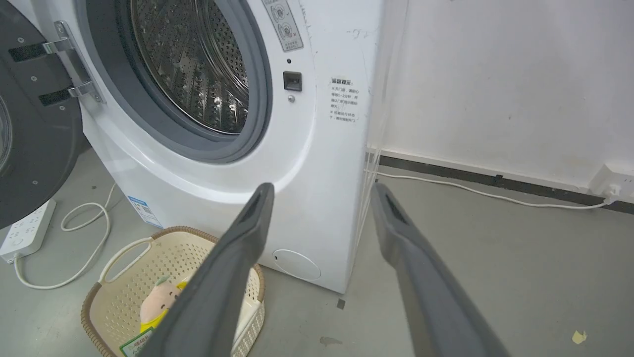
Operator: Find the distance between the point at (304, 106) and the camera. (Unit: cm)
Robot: 31.8
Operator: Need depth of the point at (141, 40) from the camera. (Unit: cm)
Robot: 44.2
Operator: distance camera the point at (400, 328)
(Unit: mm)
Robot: 527
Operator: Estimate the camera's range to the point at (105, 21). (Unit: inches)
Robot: 14.8
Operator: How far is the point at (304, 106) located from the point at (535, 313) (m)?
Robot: 0.674
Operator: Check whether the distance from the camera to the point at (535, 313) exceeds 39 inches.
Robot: no
